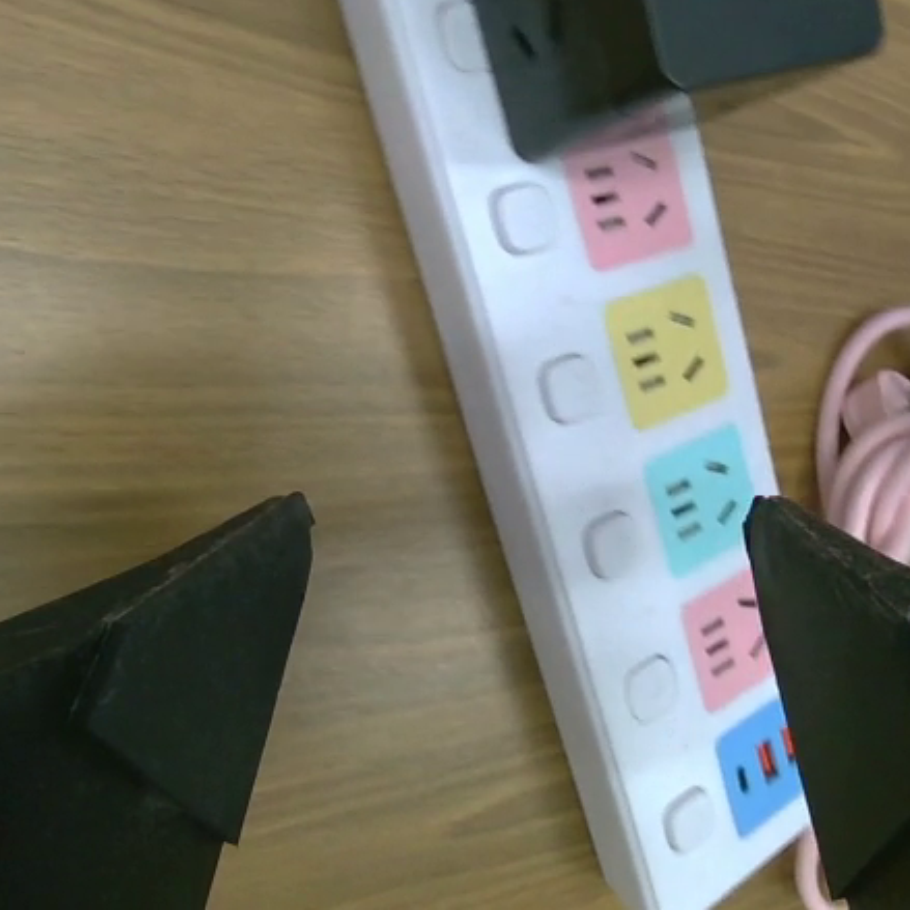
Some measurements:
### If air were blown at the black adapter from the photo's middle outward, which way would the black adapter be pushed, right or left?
right

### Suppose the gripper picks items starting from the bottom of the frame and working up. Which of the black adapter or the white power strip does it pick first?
the white power strip

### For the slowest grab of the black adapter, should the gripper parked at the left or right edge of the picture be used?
left

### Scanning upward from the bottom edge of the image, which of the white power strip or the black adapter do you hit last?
the black adapter

